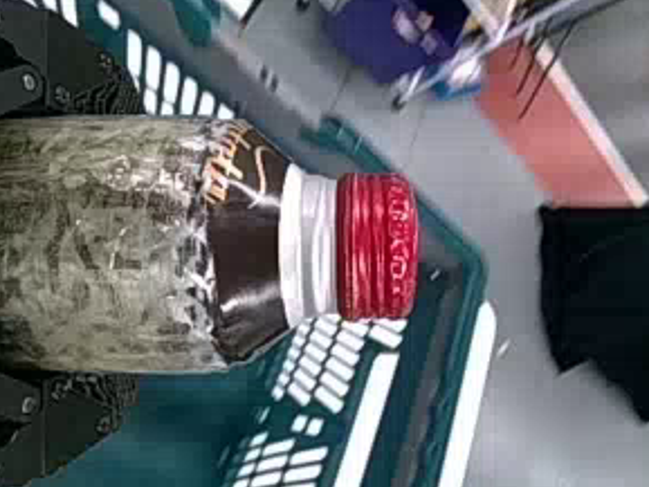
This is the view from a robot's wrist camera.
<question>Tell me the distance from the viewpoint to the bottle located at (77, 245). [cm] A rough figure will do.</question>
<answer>The bottle located at (77, 245) sits about 12 cm away.</answer>
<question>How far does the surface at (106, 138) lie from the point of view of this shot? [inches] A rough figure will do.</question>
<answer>The depth is 5 in.</answer>
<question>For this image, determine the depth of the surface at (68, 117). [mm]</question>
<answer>Roughly 141 mm from the viewpoint.</answer>
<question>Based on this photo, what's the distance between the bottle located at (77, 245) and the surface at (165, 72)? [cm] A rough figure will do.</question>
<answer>The distance is about 22 cm.</answer>
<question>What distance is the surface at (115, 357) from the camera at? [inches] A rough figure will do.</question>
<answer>It's roughly 5 in from the lens.</answer>
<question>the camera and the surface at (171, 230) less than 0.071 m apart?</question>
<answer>No.</answer>
